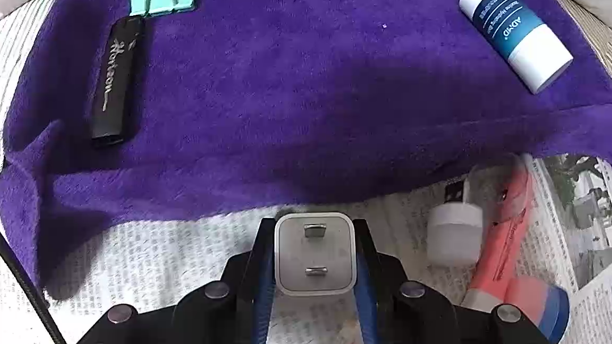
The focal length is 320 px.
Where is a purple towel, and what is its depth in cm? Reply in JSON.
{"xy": [318, 71], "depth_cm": 15.6}
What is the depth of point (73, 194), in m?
0.09
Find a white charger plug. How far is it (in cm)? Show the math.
Location: (314, 257)
Opposite edges: (314, 212), (316, 297)
Apparent size = √((316 - 314)² + (297 - 212)²) = 85 px
True size ≈ 2.8 cm
Distance = focal length · true size / apparent size = 320 · 2.8 / 85 = 10.5 cm
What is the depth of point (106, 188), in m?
0.09
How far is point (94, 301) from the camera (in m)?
0.11
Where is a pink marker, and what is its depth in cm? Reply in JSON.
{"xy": [501, 254], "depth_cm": 11.6}
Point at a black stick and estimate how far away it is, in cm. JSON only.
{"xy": [115, 81], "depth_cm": 13.6}
